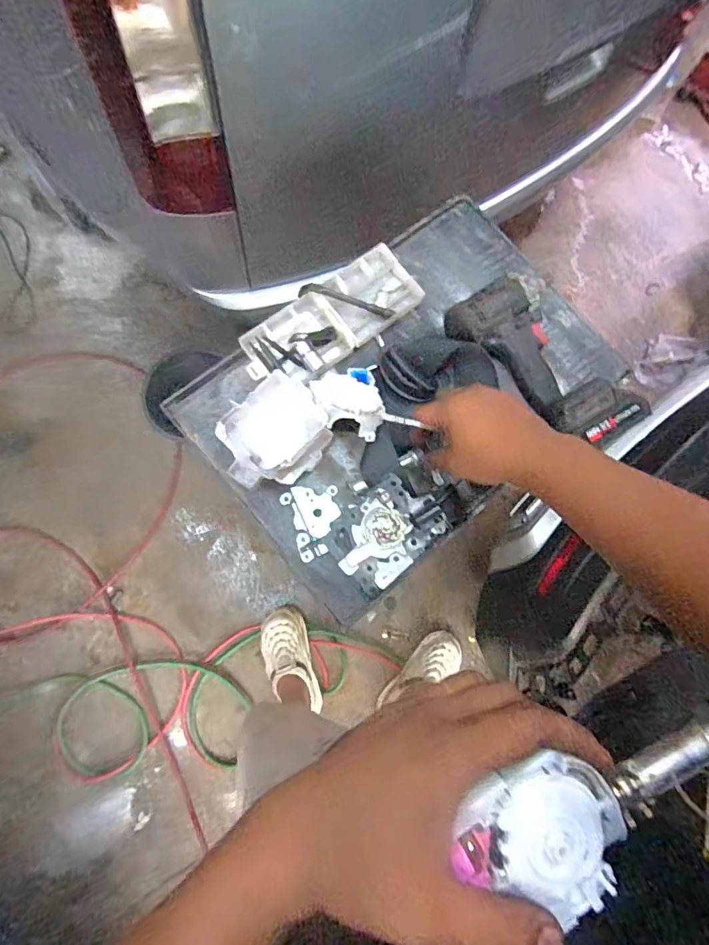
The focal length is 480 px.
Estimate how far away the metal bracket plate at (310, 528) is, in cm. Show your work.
Opposite edges: (308, 486), (308, 563)
True size ≈ 8.5 cm
Apparent size = 563 − 486 = 77 px
Distance from the camera = focal length × true size ÷ apparent size = 480 × 8.5 ÷ 77 = 53.0 cm
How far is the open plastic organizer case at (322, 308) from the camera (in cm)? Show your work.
Opposite edges: (250, 377), (405, 269)
True size ≈ 22.9 cm
Apparent size = √((405 − 250)² + (377 − 269)²) = 189 px
Distance from the camera = focal length × true size ÷ apparent size = 480 × 22.9 ÷ 189 = 58.2 cm
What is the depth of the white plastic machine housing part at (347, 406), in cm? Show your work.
Opposite edges: (309, 386), (383, 419)
True size ≈ 8.9 cm
Apparent size = √((383 − 309)² + (419 − 386)²) = 81 px
Distance from the camera = focal length × true size ÷ apparent size = 480 × 8.9 ÷ 81 = 52.7 cm
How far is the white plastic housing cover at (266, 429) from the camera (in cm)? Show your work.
Opposite edges: (228, 474), (316, 402)
True size ≈ 12.2 cm
Apparent size = √((316 − 228)² + (474 − 402)²) = 114 px
Distance from the camera = focal length × true size ÷ apparent size = 480 × 12.2 ÷ 114 = 51.4 cm
